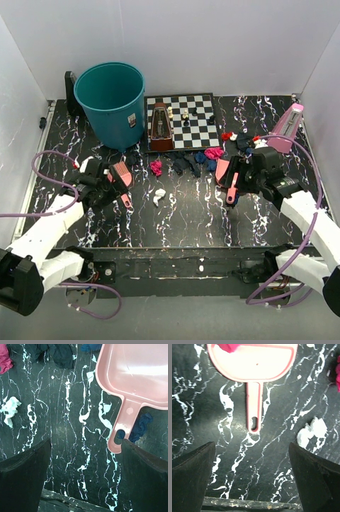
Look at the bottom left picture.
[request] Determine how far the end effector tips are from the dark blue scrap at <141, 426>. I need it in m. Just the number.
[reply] 0.111
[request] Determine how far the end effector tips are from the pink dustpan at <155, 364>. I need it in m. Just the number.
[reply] 0.159
